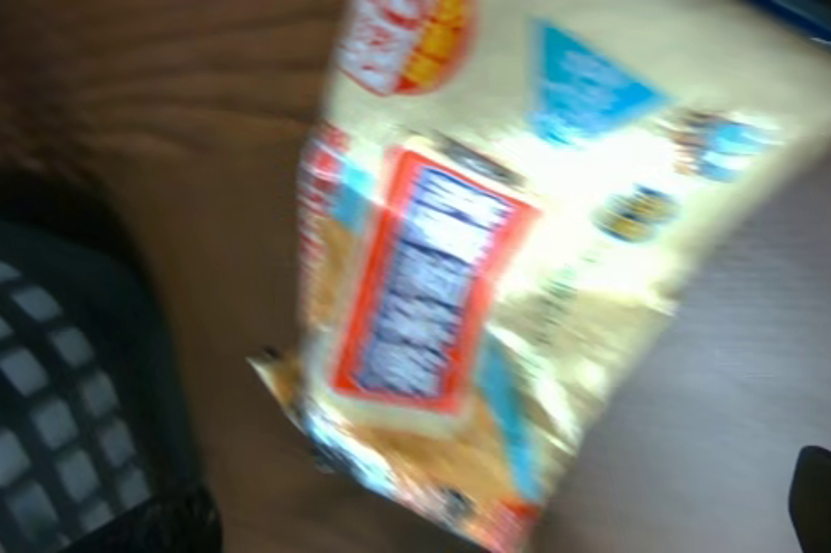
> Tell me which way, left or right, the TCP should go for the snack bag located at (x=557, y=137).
right
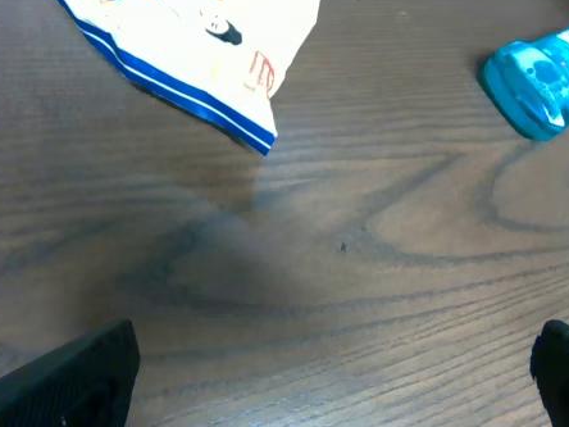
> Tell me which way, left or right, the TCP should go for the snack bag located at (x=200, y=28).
left
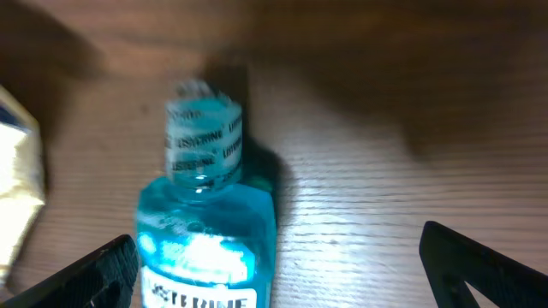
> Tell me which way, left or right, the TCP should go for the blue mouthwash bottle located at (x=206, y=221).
left
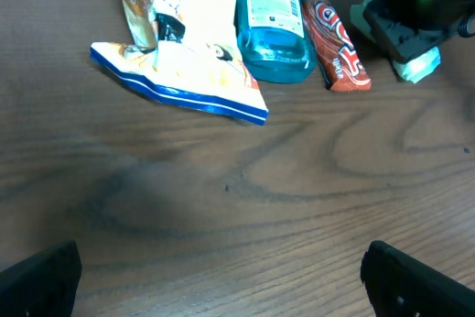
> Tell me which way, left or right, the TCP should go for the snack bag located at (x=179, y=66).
left
